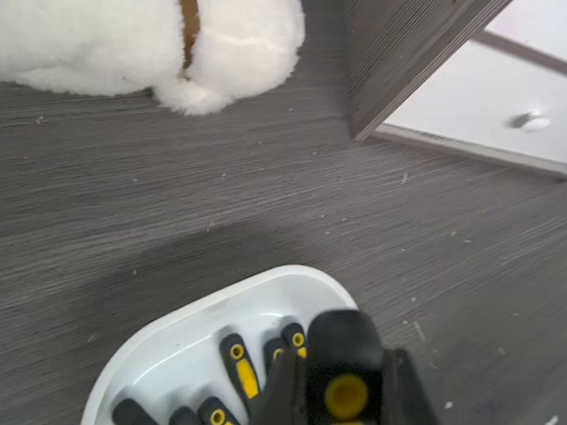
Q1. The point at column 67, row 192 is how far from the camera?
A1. The camera is 12 in from the point at column 67, row 192.

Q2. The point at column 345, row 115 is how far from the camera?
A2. The camera is 17 in from the point at column 345, row 115.

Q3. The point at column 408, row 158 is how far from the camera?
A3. The camera is 18 in from the point at column 408, row 158.

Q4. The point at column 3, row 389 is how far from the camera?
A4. The camera is 11 in from the point at column 3, row 389.

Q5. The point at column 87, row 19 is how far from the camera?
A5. The camera is 10 in from the point at column 87, row 19.

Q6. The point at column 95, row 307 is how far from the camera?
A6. The camera is 12 in from the point at column 95, row 307.

